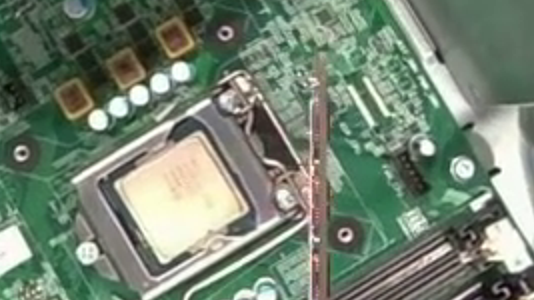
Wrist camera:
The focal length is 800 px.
The length of the processor socket at <191, 193> is about 67 millimeters.
Edge to edge, the processor socket at <191, 193> spans 46 millimeters.
